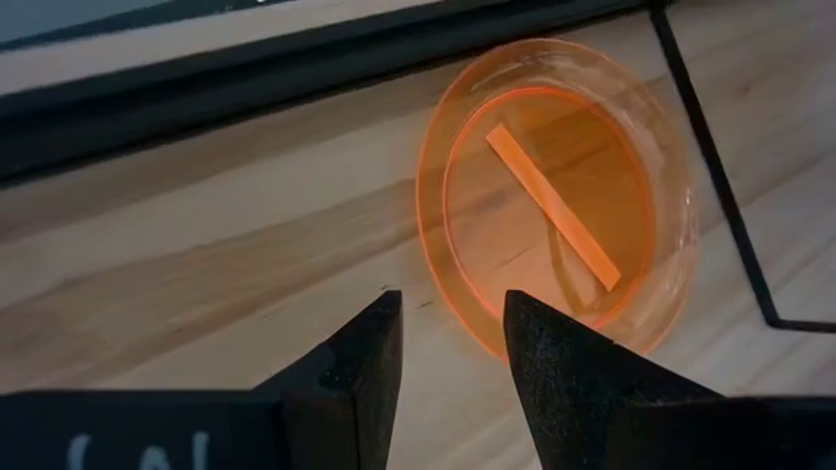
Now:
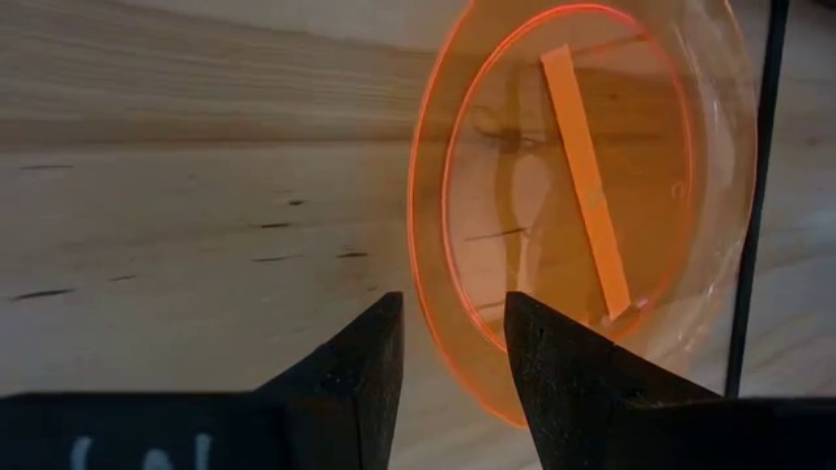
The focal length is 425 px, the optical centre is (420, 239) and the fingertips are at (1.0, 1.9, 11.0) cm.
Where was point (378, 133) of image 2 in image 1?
[401, 236]
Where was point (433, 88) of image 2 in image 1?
[419, 196]
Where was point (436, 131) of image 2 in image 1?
[434, 219]
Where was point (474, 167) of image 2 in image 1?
[471, 229]
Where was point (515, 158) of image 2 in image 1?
[497, 211]
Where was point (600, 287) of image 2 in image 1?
[592, 273]
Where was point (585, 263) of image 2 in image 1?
[574, 259]
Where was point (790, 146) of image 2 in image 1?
[724, 101]
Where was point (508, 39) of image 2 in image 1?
[457, 142]
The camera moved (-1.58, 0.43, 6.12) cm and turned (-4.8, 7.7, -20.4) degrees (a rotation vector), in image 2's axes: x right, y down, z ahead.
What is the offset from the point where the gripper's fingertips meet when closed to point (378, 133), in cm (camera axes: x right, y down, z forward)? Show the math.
Match in image 1: (401, 236)
Lens distortion: small
Corrected for the turn = (401, 236) rotated by (4.8, -7.7, 20.4) degrees = (353, 184)
Disparity in y = 184 − 133 = 51 px
Pixels from centre = 184 − 239 = -55 px
Depth = (focal length × move down − pixels from centre × move ahead) ÷ disparity = (425 × 0.43 − (-55) × 6.12) ÷ 51 = (182.75 − (-336.6)) ÷ 51 = 519.35 ÷ 51 = 10.2 cm
Right of the camera = (x − centre x) × depth ÷ focal length = (378 − 420) × 10.2 ÷ 425 = -1.0 cm
Down from the camera = (y − centre y) × depth ÷ focal length = (133 − 239) × 10.2 ÷ 425 = -2.5 cm
Offset = (right, down, depth) − fingertips = (-1.0, -2.5, 10.2) − (1.0, 1.9, 11.0) = (-2.0, -4.4, -0.8) cm
If I closed now, would that point be between the fingertips? no
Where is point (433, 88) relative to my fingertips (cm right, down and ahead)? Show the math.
Match in image 1: (419, 196)
Lens distortion: small
Corrected for the turn = (419, 196) rotated by (4.8, -7.7, 20.4) degrees = (384, 152)
Disparity in y = 152 − 88 = 64 px
Pixels from centre = 152 − 239 = -87 px
Depth = (focal length × move down − pixels from centre × move ahead) ÷ disparity = (425 × 0.43 − (-87) × 6.12) ÷ 64 = (182.75 − (-532.44)) ÷ 64 = 715.19 ÷ 64 = 11.2 cm
Right of the camera = (x − centre x) × depth ÷ focal length = (433 − 420) × 11.2 ÷ 425 = 0.3 cm
Down from the camera = (y − centre y) × depth ÷ focal length = (88 − 239) × 11.2 ÷ 425 = -4.0 cm
Offset = (right, down, depth) − fingertips = (0.3, -4.0, 11.2) − (1.0, 1.9, 11.0) = (-0.7, -5.9, 0.2) cm
If I closed now, would that point be between the fingertips? no
